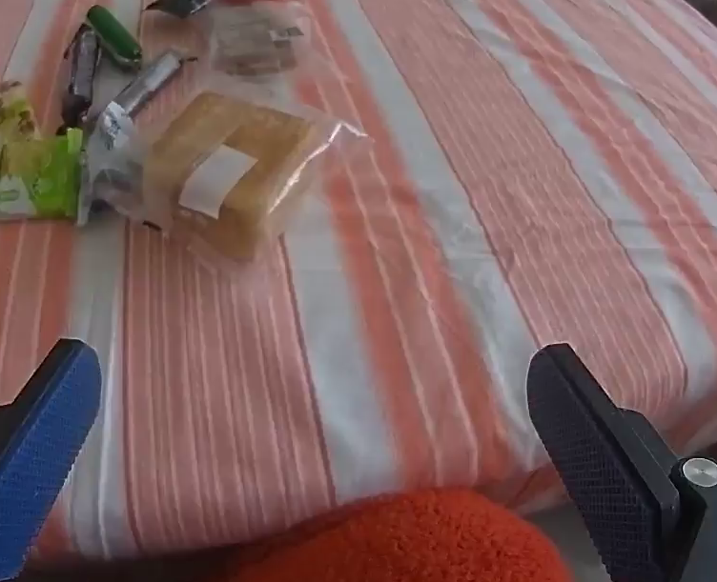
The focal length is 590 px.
pixel (177,530) camera depth (inches): 8.5
larger camera distance pixel (4,61) or pixel (367,530): pixel (4,61)
closest to lens, pixel (693,55) or pixel (647,523): pixel (647,523)
pixel (254,16) vs pixel (401,200) farther: pixel (254,16)
true distance pixel (367,530) to pixel (177,530) (inches): 2.9
Euclidean distance pixel (254,16) to pixel (4,61) (inches): 8.1
measured distance pixel (647,523) to pixel (693,55) (inches): 21.8
